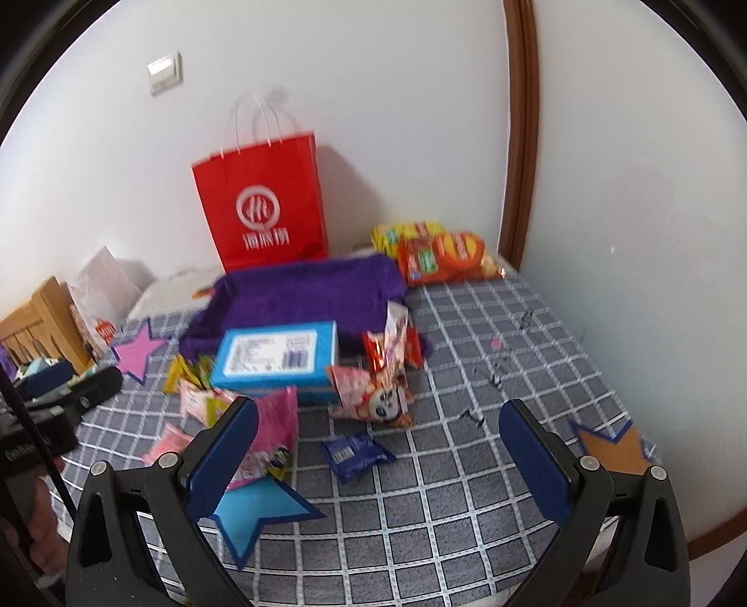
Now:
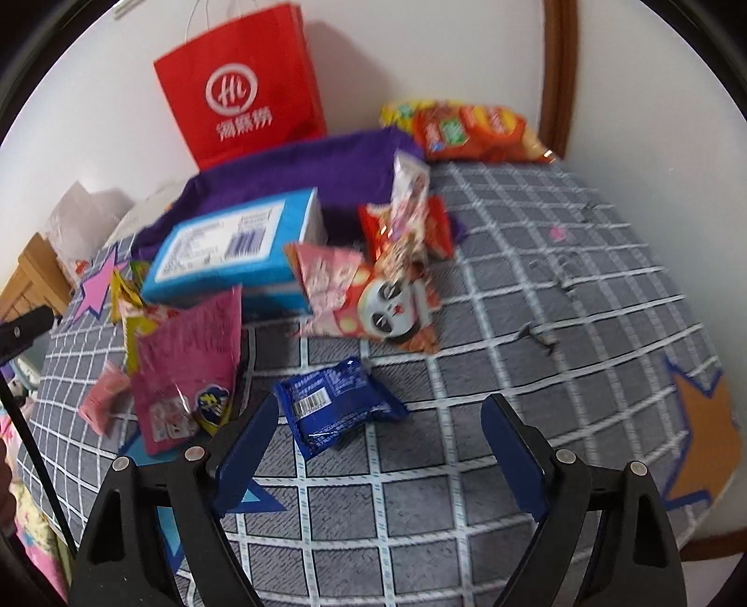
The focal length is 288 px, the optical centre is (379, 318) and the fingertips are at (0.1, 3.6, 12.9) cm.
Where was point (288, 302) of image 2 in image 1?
[323, 397]
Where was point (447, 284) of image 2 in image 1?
[418, 386]
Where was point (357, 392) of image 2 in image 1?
[368, 448]
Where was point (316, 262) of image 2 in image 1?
[343, 377]
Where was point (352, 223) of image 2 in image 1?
[357, 343]
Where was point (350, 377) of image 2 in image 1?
[363, 440]
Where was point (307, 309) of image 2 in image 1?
[335, 402]
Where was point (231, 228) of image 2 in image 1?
[281, 345]
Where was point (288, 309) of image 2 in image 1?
[319, 400]
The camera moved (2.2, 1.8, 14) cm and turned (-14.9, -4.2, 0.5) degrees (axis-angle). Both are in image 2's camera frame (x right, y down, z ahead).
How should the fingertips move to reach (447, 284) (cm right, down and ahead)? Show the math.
Same point in image 1: (418, 386)
Lens distortion: too large to triangulate
Depth by eye: about 21.5 cm
Right of the camera = (x - centre x) * depth / focal length = (447 - 379) * 21.5 / 288 = 5.1 cm
Down from the camera = (y - centre y) * depth / focal length = (284 - 318) * 21.5 / 288 = -2.5 cm
Offset = (right, down, depth) - fingertips = (5.1, -2.5, 21.5) - (0.1, 3.6, 12.9) = (5.0, -6.1, 8.6) cm
Between the fingers? no
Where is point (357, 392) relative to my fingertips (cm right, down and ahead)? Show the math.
Same point in image 1: (368, 448)
Lens distortion: small
With the camera's turn undone = (368, 448) rotated by (14.9, 4.2, -0.5) degrees = (390, 366)
Disparity in x = 390 - 357 = 33 px
Pixels from centre = 390 - 379 = 11 px
Depth = (focal length * move right - pixels from centre * move ahead) / disparity = (288 * 2.2 - 11 * 14) / 33 = (633.6 - 154) / 33 = 479.6 / 33 = 14.5 cm
Right of the camera: about -1.1 cm
Down from the camera: about 3.9 cm
Offset = (right, down, depth) - fingertips = (-1.1, 3.9, 14.5) - (0.1, 3.6, 12.9) = (-1.2, 0.3, 1.6) cm
Between the fingers? maybe
